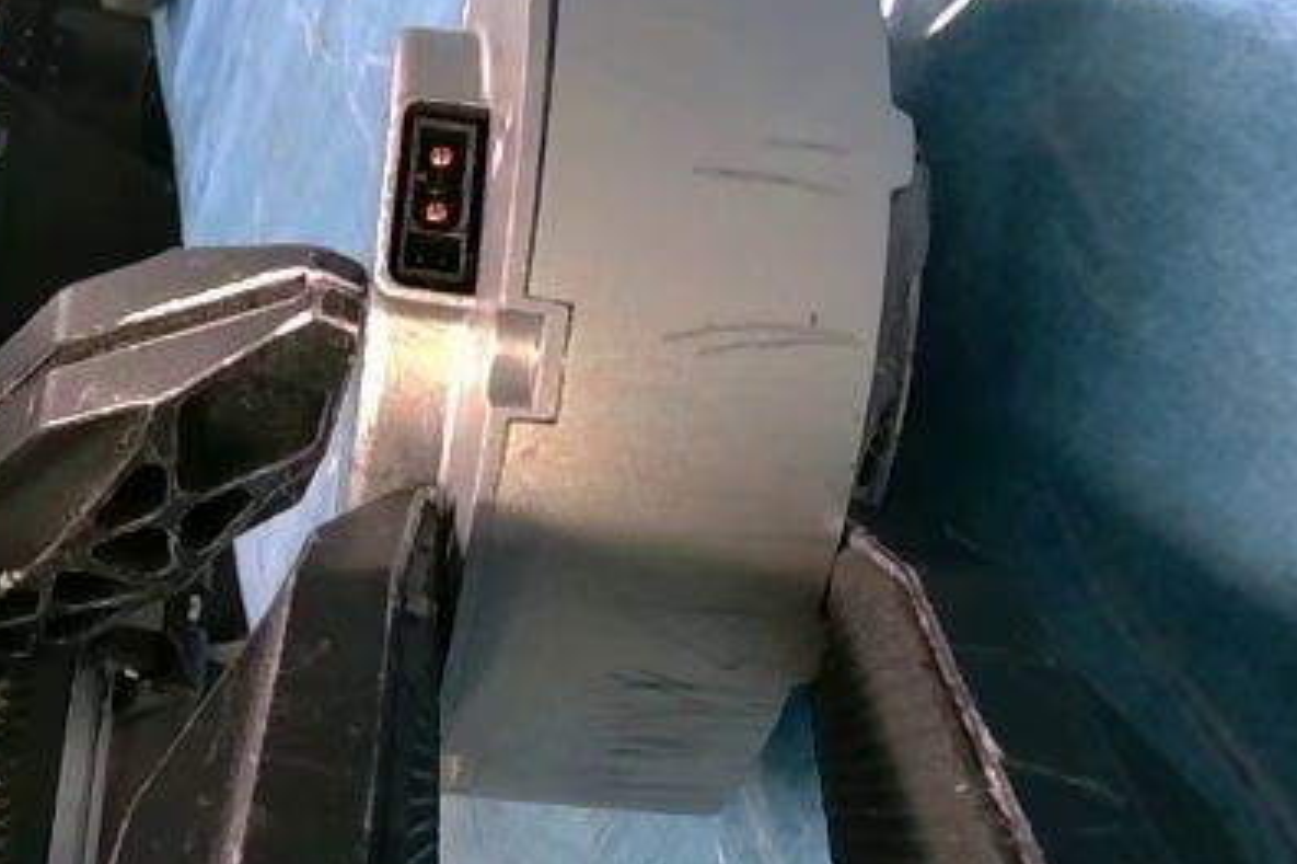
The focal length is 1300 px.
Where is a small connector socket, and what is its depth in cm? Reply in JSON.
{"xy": [441, 192], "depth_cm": 9.3}
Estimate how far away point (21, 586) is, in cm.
13.9
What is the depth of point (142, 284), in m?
0.125
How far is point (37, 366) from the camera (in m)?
0.133
